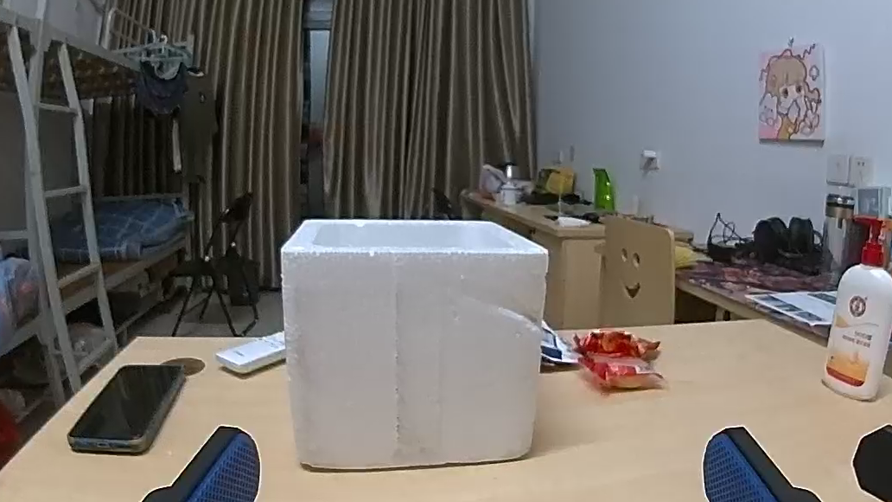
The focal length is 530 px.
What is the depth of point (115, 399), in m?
0.395
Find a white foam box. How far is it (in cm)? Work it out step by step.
Pixel: (410, 344)
Endpoints: (284, 344), (541, 344)
Apparent span = 541 - 284 = 257 px
True span: about 17.4 cm
Depth = focal length * true span / apparent span = 530 * 17.4 / 257 = 35.9 cm
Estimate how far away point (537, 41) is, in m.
3.662
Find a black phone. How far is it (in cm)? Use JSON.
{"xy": [124, 407], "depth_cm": 38.5}
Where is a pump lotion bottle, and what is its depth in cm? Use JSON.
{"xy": [862, 326], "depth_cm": 46.3}
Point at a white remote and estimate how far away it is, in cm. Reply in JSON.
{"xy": [251, 350], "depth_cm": 52.6}
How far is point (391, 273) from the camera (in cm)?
33.2
